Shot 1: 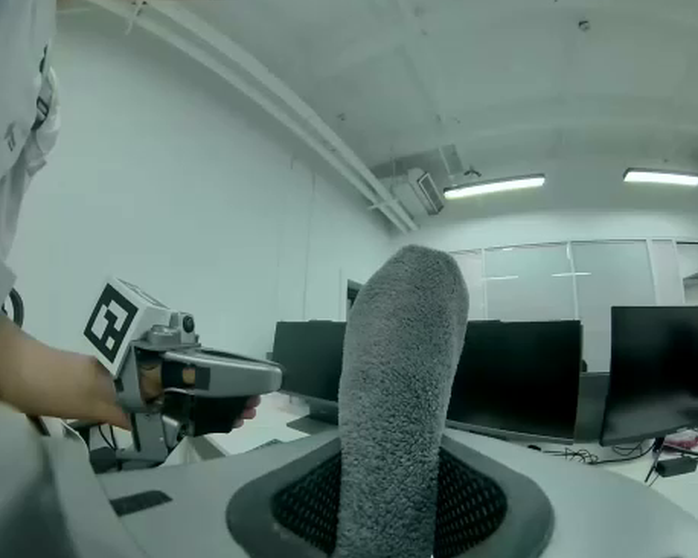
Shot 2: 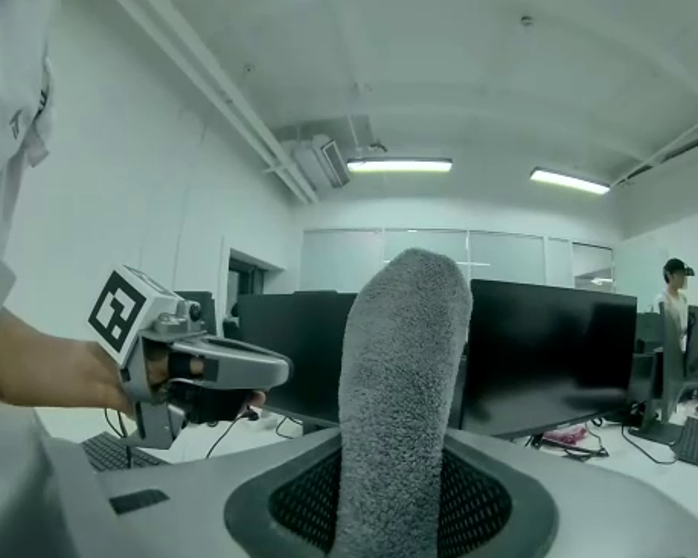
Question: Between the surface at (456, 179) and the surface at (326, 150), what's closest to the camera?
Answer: surface at (326, 150)

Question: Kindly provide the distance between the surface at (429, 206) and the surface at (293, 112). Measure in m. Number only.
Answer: 2.14

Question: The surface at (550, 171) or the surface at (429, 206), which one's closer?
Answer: surface at (550, 171)

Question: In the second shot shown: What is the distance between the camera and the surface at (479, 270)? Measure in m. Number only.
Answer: 2.87

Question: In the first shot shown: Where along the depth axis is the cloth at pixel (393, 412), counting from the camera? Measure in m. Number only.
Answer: 0.07

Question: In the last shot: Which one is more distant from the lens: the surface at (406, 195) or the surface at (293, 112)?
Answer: surface at (406, 195)

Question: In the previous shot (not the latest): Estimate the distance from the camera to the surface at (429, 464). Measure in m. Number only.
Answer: 0.07

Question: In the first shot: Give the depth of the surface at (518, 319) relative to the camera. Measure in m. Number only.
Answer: 2.46

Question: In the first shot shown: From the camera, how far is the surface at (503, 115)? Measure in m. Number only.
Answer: 2.00

